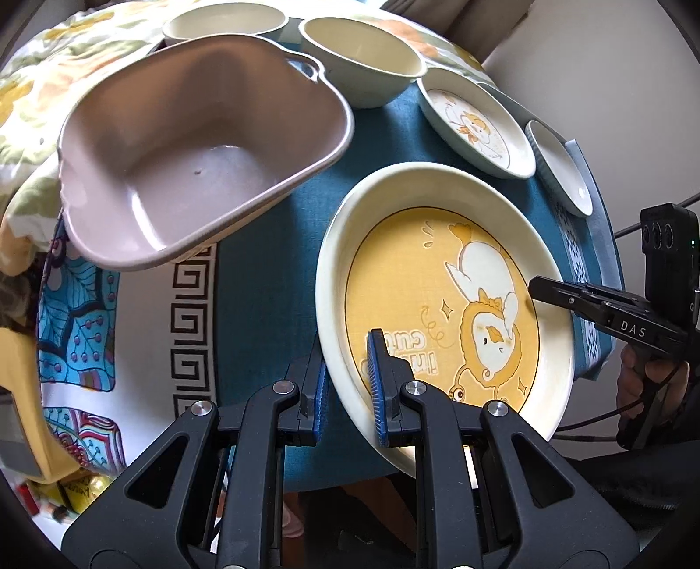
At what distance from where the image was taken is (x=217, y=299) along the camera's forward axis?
14.5 cm

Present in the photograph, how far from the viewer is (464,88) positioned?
0.913 feet

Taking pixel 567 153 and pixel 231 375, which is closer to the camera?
pixel 231 375

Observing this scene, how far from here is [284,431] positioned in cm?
6.7

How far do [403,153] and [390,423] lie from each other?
0.713 feet

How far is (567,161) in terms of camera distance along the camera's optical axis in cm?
35.3

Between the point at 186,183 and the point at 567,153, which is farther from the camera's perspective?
the point at 567,153

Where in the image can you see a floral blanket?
(52, 87)

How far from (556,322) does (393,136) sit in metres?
0.212

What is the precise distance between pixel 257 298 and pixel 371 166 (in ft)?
0.436

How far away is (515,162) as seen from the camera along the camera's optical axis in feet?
0.895

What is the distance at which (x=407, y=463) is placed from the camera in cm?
8.2

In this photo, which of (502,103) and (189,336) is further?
(502,103)

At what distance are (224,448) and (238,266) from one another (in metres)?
0.112

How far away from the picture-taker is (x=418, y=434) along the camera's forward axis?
67mm

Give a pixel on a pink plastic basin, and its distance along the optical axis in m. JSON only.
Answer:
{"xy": [196, 153], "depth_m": 0.152}

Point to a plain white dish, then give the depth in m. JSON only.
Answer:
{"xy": [560, 171], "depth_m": 0.347}

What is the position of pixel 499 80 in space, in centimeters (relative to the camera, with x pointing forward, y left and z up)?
(88.8, -74.8, 99.9)

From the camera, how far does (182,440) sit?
5.5 cm

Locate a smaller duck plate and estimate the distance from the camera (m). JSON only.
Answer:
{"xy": [476, 127], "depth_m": 0.275}

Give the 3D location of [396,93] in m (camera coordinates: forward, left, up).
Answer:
(0.190, -0.041, 0.167)
